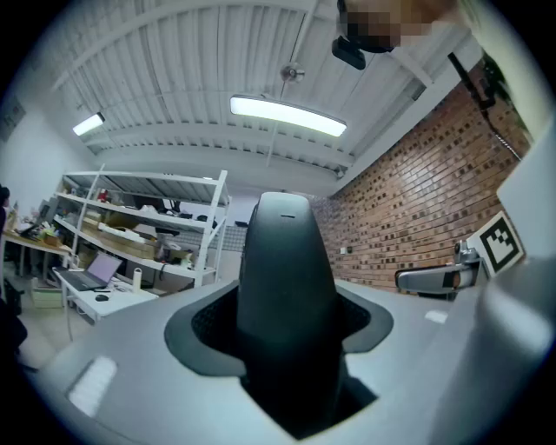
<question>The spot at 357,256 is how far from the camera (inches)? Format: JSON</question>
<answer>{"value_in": 50.2}</answer>
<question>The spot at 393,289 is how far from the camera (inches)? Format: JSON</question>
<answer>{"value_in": 33.4}</answer>
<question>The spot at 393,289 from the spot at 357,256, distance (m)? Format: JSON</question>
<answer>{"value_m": 0.497}</answer>
